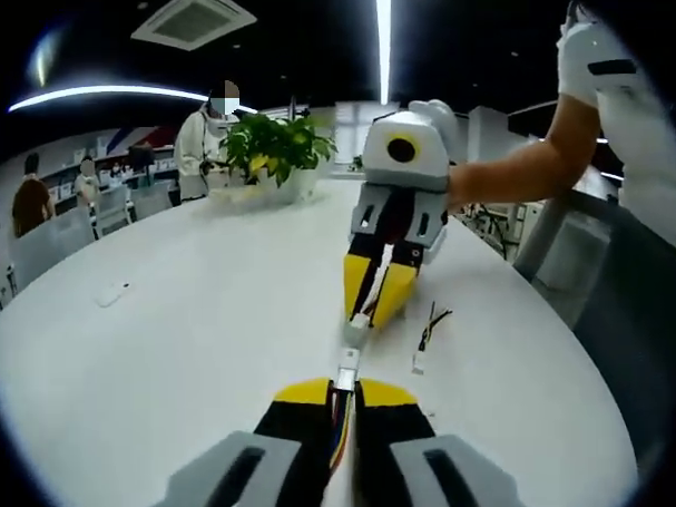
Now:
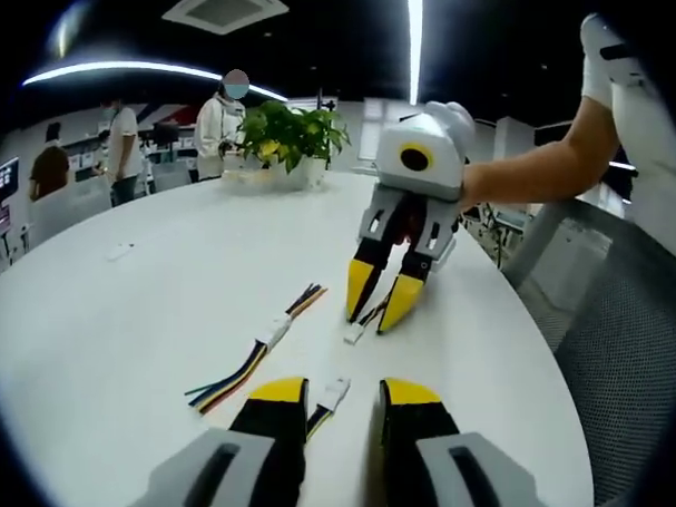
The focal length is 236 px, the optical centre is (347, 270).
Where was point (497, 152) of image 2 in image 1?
[471, 144]
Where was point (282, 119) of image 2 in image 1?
[267, 131]
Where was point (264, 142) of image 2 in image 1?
[252, 156]
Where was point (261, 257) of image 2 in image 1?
[281, 285]
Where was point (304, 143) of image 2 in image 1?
[292, 153]
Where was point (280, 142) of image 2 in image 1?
[268, 155]
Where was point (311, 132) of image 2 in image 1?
[298, 141]
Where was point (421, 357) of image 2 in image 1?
[480, 368]
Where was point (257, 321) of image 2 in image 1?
[308, 363]
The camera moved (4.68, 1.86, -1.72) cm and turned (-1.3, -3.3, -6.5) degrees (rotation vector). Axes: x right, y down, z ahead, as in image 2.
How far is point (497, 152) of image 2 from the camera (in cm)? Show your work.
Match in image 1: (471, 144)
Lens distortion: too large to triangulate
Estimated depth ≈ 406.2 cm
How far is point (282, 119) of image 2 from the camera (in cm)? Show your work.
Match in image 1: (267, 131)
Lens distortion: too large to triangulate
Estimated depth ≈ 58.9 cm
